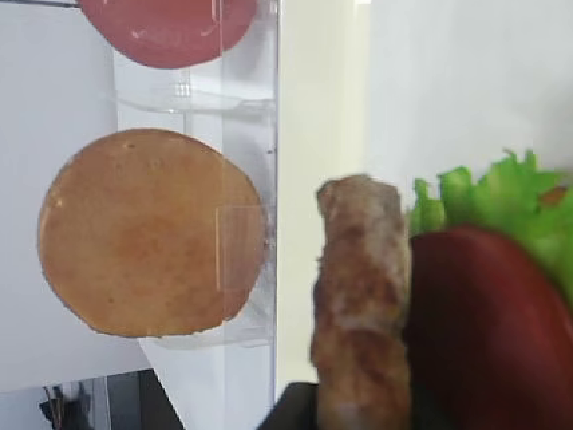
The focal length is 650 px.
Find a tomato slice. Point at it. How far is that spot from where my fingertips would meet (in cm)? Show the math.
Where the fingertips would meet: at (362, 417), depth ≈ 12.2 cm
Tomato slice: at (166, 26), depth ≈ 27.2 cm
Ahead = object depth - fingertip depth = 27.2 - 12.2 = 15.0 cm
Right of the fingertips ≈ -8.2 cm
Down from the fingertips ≈ -13.2 cm
Distance = sqrt(ahead^2 + right^2 + down^2) = sqrt(15.0^2 + (-8.2)^2 + (-13.2)^2) = 21.6 cm
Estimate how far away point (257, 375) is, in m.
0.361
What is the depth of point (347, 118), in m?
0.225
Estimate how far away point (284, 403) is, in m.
0.106
